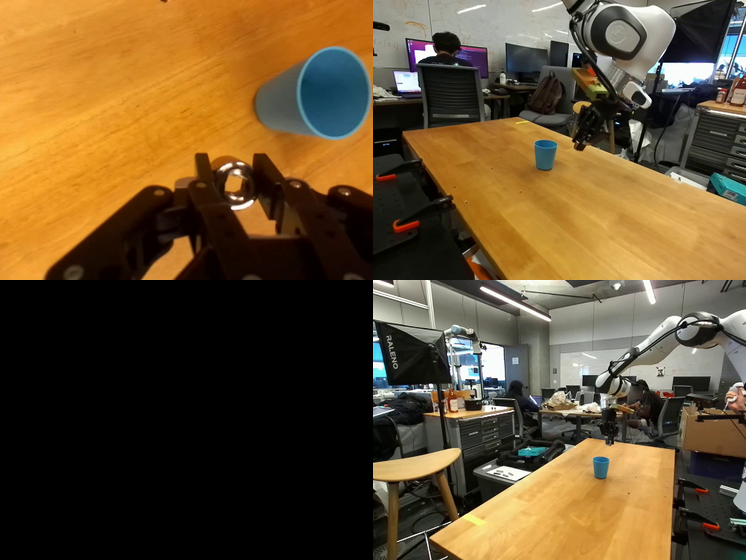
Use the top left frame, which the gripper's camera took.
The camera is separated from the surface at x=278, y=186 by 13.3 cm.
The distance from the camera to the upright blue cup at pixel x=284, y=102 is 24.3 cm.
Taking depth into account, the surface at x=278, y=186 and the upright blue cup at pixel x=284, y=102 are 12.9 cm apart.
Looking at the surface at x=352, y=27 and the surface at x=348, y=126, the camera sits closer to the surface at x=348, y=126.
